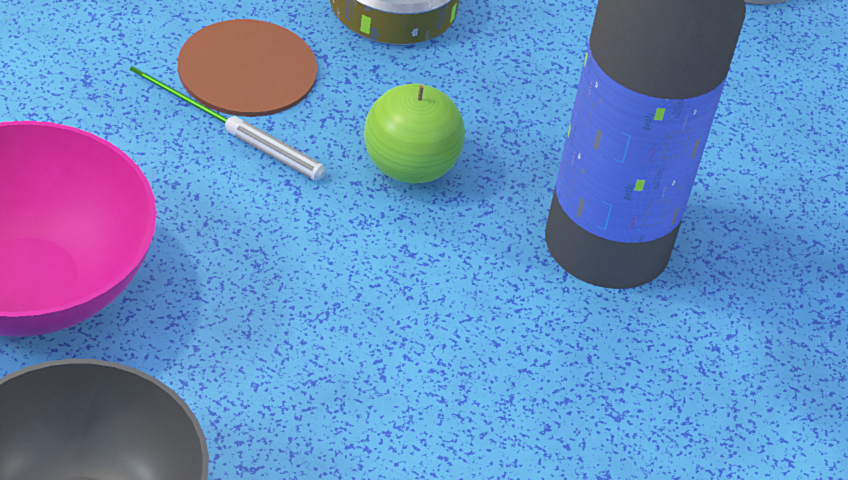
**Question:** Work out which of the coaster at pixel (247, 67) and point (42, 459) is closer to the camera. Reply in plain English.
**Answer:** Of the coaster at pixel (247, 67) and point (42, 459), the camera is closer to point (42, 459).

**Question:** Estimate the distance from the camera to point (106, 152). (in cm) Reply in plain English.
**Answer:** Point (106, 152) has a depth from the camera of 101.2 centimetres.

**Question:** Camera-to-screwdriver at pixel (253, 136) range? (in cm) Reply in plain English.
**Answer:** The distance between the lens and the screwdriver at pixel (253, 136) is 108.9 centimetres.

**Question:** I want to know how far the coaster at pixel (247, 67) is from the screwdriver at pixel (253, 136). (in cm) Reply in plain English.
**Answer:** A string stretched from the coaster at pixel (247, 67) to the screwdriver at pixel (253, 136) would measure 6.9 centimetres.

